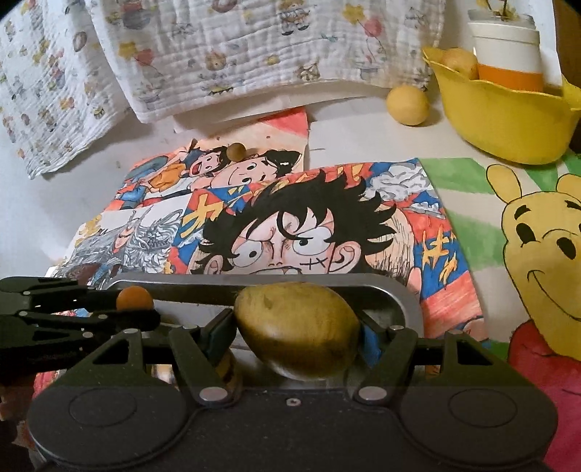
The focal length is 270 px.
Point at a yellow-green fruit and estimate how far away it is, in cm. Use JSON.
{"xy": [299, 328], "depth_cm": 10.6}
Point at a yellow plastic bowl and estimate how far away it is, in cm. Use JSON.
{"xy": [503, 131], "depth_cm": 18.4}
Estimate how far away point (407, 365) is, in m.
0.069
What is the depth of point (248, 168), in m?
0.338
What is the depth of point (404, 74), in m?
0.283
